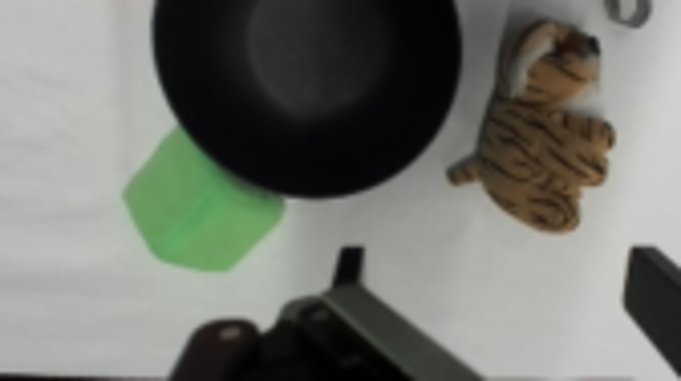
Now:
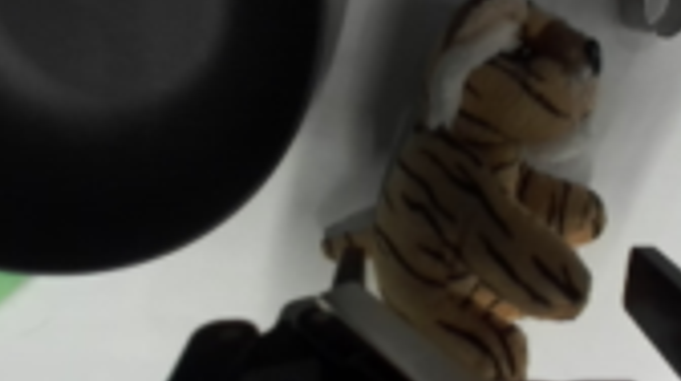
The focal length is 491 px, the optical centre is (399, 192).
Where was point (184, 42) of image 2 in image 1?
[363, 70]
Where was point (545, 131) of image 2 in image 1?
[573, 90]
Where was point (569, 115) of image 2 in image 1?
[586, 79]
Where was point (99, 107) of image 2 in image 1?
[318, 114]
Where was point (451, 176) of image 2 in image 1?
[526, 121]
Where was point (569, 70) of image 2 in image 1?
[583, 56]
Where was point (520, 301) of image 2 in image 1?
[573, 178]
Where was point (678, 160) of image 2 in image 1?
[657, 95]
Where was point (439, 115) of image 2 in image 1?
[515, 90]
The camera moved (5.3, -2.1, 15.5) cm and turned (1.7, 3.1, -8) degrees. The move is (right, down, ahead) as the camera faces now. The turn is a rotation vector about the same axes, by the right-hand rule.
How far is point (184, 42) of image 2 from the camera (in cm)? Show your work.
In image 1: (363, 70)
Lens distortion: small
With the camera's turn undone = (363, 70) rotated by (-1.7, -3.1, 8) degrees = (353, 79)
Parallax in x = 353 - 184 = 169 px
Pixels from centre = 353 - 399 = -46 px
Depth = (focal length * move right - pixels from centre * move ahead) / parallax = (491 * 5.3 - (-46) * 15.5) / 169 = (2602.3 - (-713)) / 169 = 3315.3 / 169 = 19.6 cm
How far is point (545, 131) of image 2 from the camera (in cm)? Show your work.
In image 1: (573, 90)
Lens distortion: small
With the camera's turn undone = (573, 90) rotated by (-1.7, -3.1, 8) degrees = (554, 129)
Parallax in x = 554 - 545 = 9 px, too small to triangulate
Estimated depth ≈ 16.6 cm
